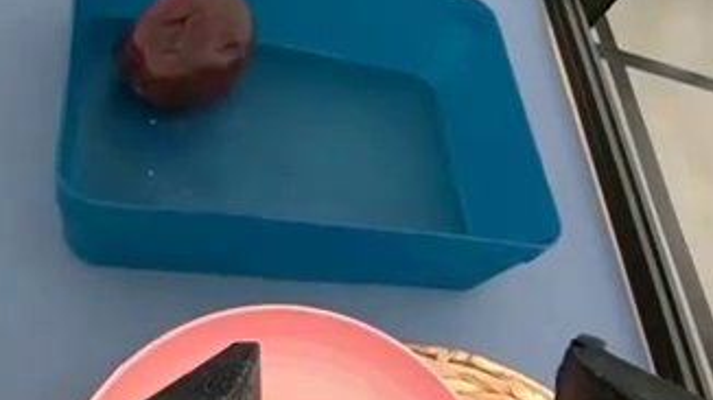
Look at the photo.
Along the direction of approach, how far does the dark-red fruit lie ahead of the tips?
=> 276 mm.
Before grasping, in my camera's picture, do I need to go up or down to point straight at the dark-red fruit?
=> Up.
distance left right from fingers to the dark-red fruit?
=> 87 mm to the left.
